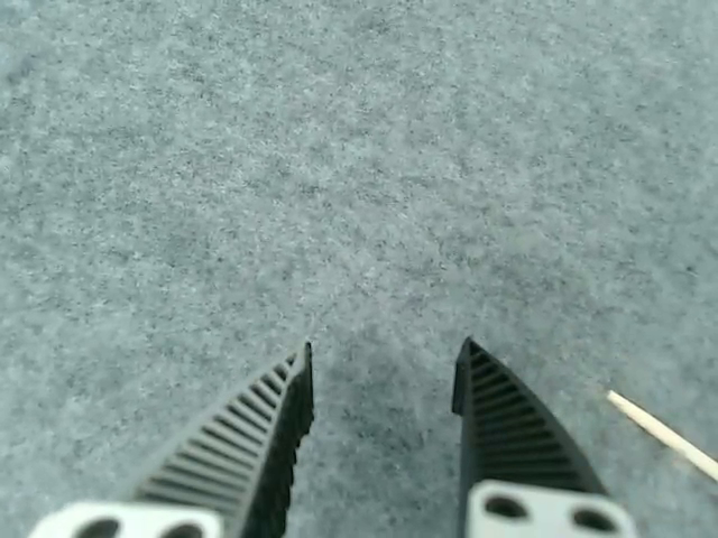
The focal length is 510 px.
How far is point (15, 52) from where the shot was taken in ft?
0.64

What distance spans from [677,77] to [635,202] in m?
0.08

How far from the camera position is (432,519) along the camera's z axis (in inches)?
6.36

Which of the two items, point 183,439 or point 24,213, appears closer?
point 183,439

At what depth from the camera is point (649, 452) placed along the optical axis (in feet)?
0.59

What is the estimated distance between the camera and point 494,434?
9.3 centimetres

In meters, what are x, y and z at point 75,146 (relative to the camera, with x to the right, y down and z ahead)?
(-0.103, -0.045, 0.186)

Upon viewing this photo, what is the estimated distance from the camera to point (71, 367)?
0.525ft

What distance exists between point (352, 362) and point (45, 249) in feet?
0.36

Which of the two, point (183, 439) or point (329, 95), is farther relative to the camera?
point (329, 95)

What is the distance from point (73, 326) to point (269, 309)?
0.205 feet

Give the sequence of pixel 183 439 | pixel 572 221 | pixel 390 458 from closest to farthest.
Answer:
pixel 183 439 < pixel 390 458 < pixel 572 221

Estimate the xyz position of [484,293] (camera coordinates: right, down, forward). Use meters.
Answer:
(0.048, 0.009, 0.191)

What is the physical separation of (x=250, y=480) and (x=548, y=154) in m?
0.19

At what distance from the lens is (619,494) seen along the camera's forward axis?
0.17 meters

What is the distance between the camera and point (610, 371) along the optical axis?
0.19 m

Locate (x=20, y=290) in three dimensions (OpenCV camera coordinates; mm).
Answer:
(-109, 7, 166)

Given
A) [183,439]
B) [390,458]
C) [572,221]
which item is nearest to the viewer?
[183,439]

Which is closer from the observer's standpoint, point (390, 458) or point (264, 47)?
point (390, 458)

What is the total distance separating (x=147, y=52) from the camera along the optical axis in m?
0.20

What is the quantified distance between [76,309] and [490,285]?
5.71 inches

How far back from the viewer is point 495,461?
0.09 m

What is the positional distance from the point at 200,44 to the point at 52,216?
0.301 feet
